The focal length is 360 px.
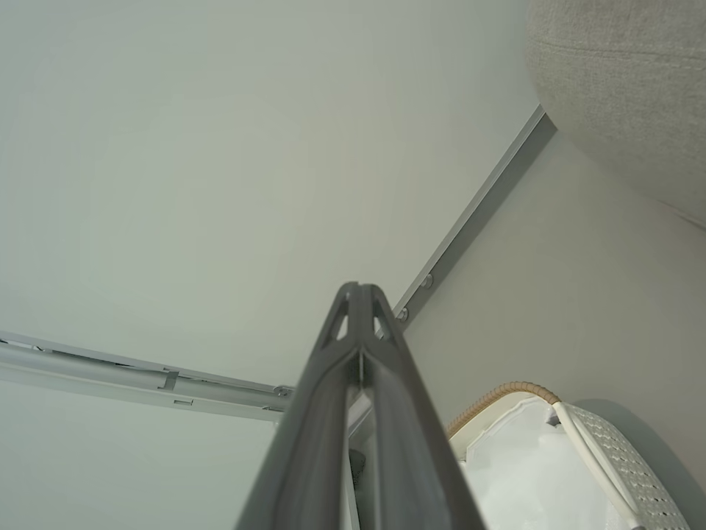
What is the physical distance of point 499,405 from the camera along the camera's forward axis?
0.434 meters

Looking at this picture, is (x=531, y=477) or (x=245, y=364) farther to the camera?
(x=245, y=364)

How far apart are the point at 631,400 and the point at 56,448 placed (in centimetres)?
83.8

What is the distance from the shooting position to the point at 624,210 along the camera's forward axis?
506 millimetres

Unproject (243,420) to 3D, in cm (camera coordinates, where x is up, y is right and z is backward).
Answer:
(-33.3, -23.3, -76.1)

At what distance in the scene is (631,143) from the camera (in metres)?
0.243

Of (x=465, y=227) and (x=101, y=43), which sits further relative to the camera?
(x=465, y=227)

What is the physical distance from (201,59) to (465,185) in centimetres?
48.1

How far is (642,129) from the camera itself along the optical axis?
0.224m

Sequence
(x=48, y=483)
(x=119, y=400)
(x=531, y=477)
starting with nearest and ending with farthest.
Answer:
(x=531, y=477) → (x=48, y=483) → (x=119, y=400)

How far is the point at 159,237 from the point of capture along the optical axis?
0.636 meters

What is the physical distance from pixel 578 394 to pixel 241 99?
64.1 cm

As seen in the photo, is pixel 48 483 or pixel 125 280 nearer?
pixel 48 483

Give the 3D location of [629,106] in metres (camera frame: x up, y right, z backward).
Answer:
(0.100, 0.174, -0.222)

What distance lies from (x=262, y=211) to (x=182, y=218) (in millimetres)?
138

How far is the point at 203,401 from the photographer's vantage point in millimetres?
752

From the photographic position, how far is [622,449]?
0.354 metres

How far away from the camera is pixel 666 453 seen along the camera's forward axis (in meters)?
0.380

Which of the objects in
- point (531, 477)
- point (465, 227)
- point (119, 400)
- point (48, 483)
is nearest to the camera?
point (531, 477)

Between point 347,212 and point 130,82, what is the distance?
1.270 ft

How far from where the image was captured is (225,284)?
717 mm

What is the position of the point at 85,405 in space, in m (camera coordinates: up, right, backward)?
(-0.255, -0.483, -0.628)

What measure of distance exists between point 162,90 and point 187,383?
0.605 metres
